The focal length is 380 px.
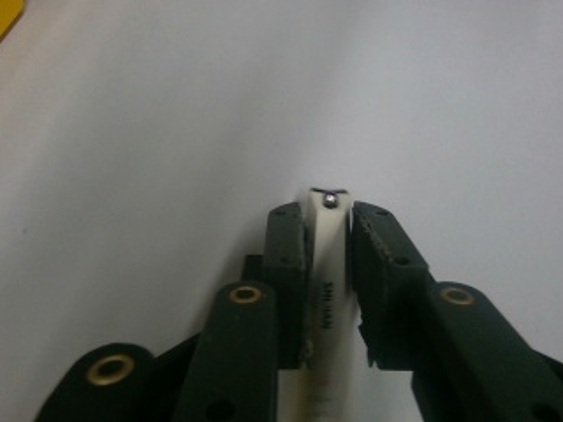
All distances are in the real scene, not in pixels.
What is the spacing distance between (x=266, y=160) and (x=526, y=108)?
0.325ft

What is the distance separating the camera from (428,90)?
14.0cm

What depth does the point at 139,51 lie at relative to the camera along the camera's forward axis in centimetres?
14.4

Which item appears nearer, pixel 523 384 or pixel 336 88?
pixel 523 384

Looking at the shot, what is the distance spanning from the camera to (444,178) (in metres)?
0.127

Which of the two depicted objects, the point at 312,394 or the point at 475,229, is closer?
the point at 312,394

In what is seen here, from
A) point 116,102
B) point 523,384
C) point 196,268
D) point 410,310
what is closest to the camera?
point 523,384

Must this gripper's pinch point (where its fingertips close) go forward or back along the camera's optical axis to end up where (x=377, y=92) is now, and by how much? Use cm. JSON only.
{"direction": "forward", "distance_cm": 2.6}

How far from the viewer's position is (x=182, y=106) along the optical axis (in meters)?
0.135

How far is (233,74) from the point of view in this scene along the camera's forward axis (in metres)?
0.141

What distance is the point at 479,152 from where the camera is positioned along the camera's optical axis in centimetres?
13.1

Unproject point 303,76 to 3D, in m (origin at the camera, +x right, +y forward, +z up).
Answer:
(0.008, 0.141, 0.050)

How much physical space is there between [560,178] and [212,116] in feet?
0.401

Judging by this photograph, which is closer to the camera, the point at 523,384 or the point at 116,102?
the point at 523,384

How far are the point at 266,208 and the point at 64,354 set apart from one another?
0.227 ft

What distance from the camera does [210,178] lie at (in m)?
0.125

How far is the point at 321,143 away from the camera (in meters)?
0.131

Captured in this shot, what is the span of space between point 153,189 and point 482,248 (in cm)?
10.6

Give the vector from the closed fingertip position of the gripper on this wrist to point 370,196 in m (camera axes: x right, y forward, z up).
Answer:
(0.016, 0.011, 0.012)

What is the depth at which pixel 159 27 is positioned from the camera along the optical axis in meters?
0.148

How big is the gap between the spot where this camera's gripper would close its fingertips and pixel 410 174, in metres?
0.039

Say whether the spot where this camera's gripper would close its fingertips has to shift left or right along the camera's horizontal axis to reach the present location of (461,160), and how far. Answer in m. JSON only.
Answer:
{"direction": "right", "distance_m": 0.049}

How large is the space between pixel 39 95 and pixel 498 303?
16.6cm

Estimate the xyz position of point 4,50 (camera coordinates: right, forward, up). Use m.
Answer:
(-0.101, 0.142, 0.059)

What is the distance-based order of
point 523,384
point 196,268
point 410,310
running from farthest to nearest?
point 196,268 → point 410,310 → point 523,384

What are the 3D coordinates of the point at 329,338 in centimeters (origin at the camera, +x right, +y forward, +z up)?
(1.0, 8.1, -2.7)

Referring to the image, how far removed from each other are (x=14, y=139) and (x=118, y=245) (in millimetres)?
54
